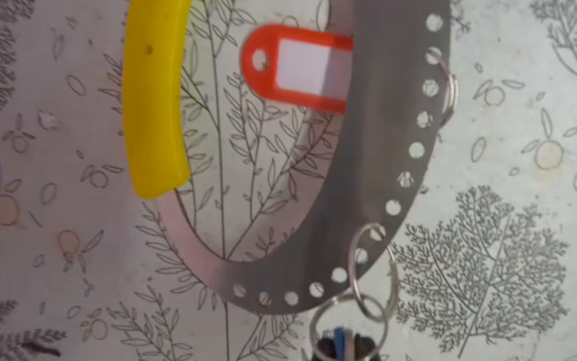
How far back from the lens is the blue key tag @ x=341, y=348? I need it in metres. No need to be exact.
0.09

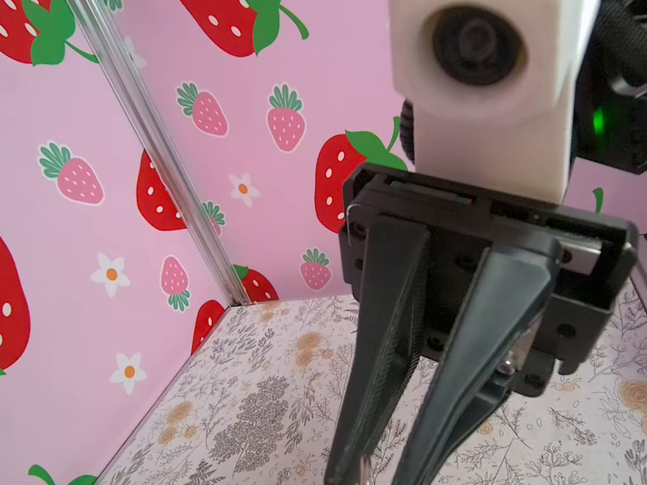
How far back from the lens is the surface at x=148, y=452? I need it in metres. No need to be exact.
0.57

